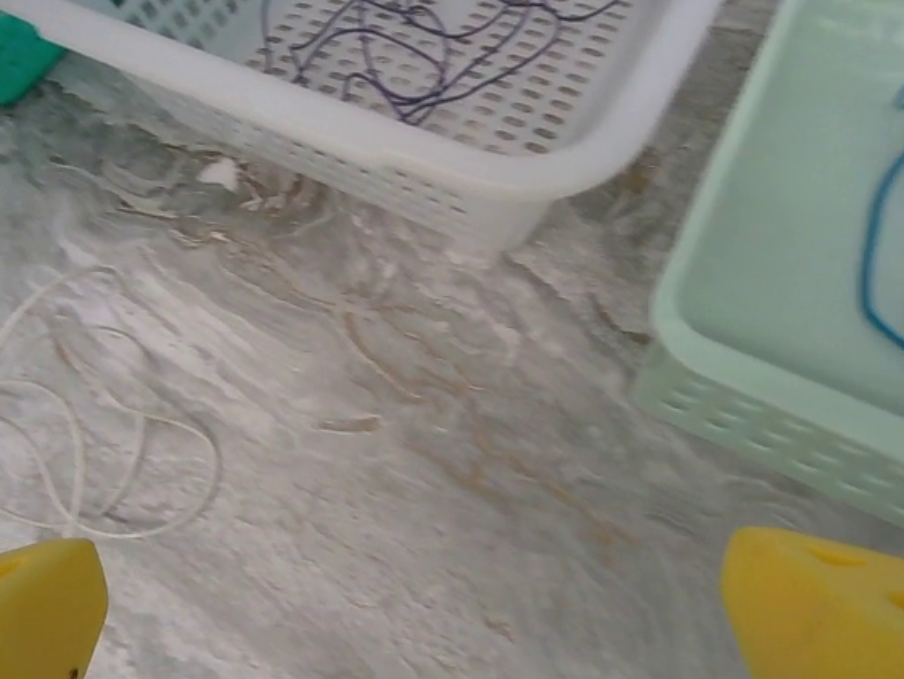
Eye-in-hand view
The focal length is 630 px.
To push the white basket seen at <166, 10> off the nearer of the photo's left and right edges, which side of it do I poke, right or left? right
Would it be wrong to say the part of the white basket seen at <166, 10> is in the left half of the picture? no
